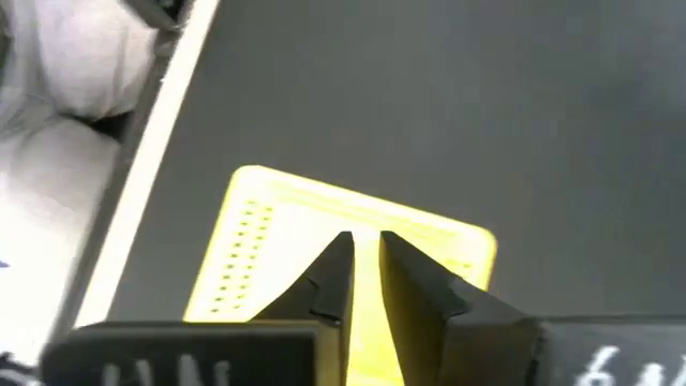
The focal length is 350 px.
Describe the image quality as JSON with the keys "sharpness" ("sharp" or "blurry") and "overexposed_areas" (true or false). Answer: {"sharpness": "blurry", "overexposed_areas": true}
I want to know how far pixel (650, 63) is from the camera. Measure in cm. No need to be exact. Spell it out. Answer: Twenty-six centimetres
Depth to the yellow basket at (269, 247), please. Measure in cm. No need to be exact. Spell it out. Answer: Twenty-five centimetres
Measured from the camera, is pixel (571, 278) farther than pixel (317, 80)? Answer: No
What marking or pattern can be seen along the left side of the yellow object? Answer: Rows of small dark holes or slots run along its left side.
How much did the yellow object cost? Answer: The photo doesn't show what it cost, so I can't tell.
